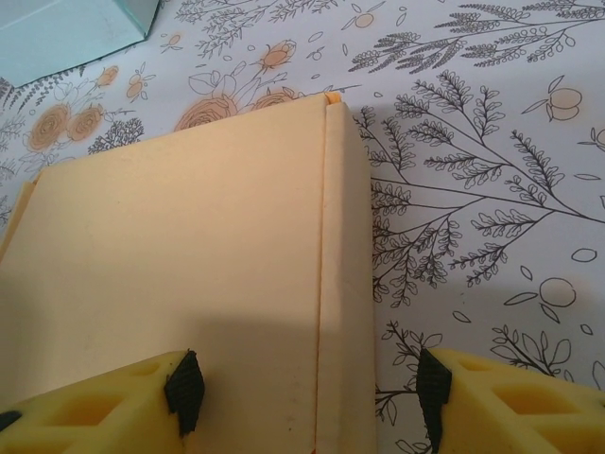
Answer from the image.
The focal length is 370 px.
How far is the teal box seen at (66, 33) from where the picture was taken?
1) 18cm 2) 25cm
2) 25cm
Camera distance of pixel (207, 254)?
1) 3cm 2) 7cm 3) 11cm 4) 4cm
3) 11cm
Calculate the distance from pixel (353, 294) to the teal box seen at (66, 33).
1) 13cm 2) 28cm 3) 61cm
2) 28cm
I want to know how far pixel (116, 331) is from the camera.
1) 39cm 2) 11cm 3) 6cm 4) 21cm
2) 11cm
